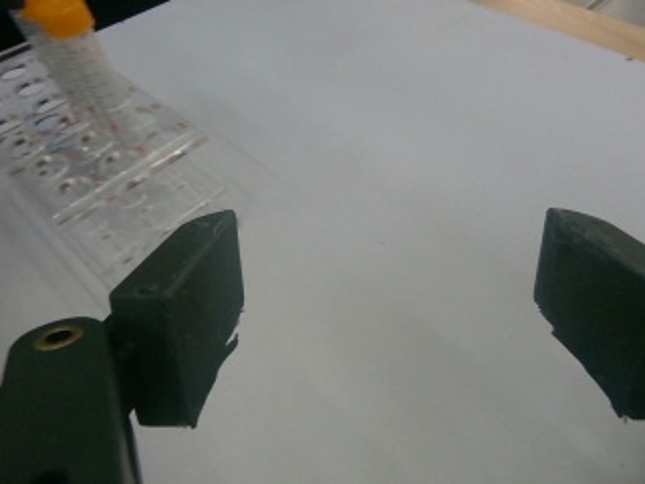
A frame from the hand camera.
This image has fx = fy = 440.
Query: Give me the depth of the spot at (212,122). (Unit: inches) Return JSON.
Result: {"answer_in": 13.4}
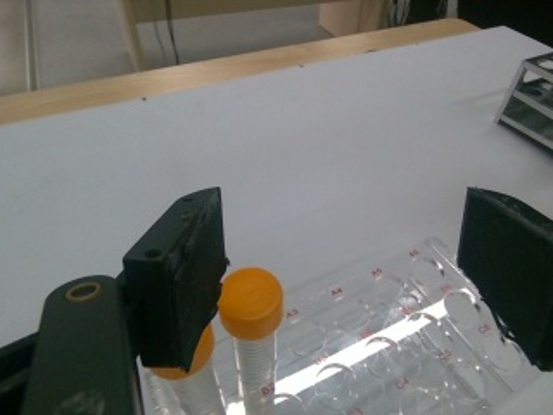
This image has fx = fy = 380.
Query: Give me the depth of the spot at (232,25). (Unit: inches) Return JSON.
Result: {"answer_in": 88.4}
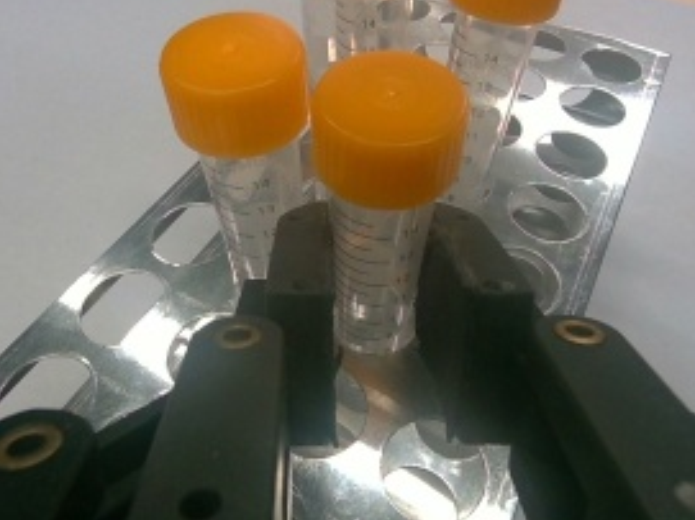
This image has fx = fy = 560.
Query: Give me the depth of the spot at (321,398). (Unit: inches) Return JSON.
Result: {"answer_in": 3.1}
